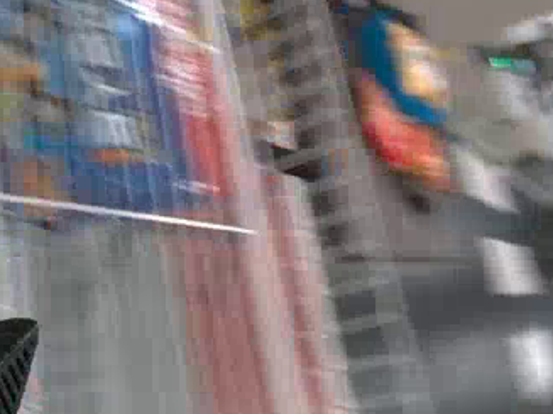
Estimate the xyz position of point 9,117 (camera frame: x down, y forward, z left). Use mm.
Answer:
(-67, 495, 197)

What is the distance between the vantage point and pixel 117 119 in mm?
499

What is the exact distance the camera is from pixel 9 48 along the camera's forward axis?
50.3cm

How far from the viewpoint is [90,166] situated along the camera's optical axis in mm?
487

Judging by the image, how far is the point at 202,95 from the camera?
552 millimetres

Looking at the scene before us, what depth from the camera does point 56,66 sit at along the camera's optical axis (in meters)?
0.493

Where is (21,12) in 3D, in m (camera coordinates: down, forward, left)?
(-0.150, 0.506, 0.196)

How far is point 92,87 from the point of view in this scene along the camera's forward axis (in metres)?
0.494

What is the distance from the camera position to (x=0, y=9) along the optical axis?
0.507 m

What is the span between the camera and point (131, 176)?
496mm

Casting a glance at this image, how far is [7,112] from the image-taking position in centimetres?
49.5
